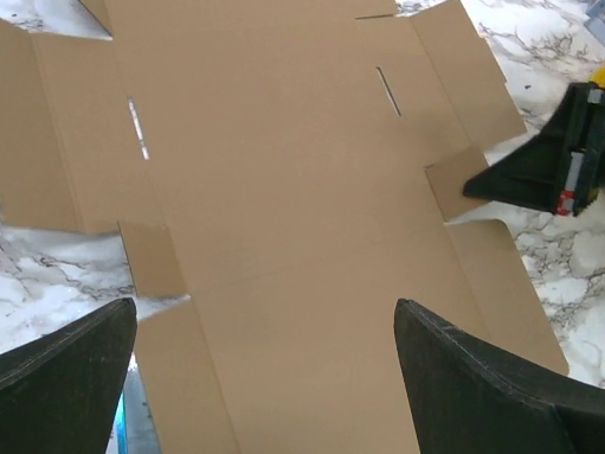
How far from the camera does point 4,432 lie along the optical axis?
0.250ft

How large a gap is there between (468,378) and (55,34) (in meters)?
0.43

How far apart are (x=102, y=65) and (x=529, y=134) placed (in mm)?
459

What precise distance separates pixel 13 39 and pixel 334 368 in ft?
1.21

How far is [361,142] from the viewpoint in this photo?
46.2 centimetres

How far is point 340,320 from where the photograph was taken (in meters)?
0.39

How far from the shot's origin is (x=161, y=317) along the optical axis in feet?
1.13

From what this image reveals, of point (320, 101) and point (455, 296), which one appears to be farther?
point (320, 101)

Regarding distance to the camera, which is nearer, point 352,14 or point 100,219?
point 100,219

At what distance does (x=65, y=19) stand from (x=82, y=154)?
0.13 meters

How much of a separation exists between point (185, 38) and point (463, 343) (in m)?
0.42

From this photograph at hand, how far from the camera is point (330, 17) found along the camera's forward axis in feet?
1.67

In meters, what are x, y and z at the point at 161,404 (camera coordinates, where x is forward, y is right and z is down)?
(0.322, -0.101, 0.128)

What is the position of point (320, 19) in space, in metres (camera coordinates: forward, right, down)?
(0.502, 0.018, -0.219)

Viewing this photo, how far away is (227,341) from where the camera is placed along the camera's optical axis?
0.35 metres

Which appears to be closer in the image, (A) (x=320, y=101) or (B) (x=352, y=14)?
(A) (x=320, y=101)

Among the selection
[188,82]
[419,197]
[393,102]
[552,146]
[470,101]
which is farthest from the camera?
[470,101]

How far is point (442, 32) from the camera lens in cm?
55.0

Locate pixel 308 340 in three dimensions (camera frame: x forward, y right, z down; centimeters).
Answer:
(37.4, 0.5, 9.3)

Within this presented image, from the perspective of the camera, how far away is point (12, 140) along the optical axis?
0.33m

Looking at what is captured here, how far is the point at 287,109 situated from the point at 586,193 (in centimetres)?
26.1

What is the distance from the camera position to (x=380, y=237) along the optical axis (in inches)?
16.98

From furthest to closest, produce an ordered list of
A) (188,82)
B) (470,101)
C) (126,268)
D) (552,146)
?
(470,101) > (188,82) > (552,146) > (126,268)
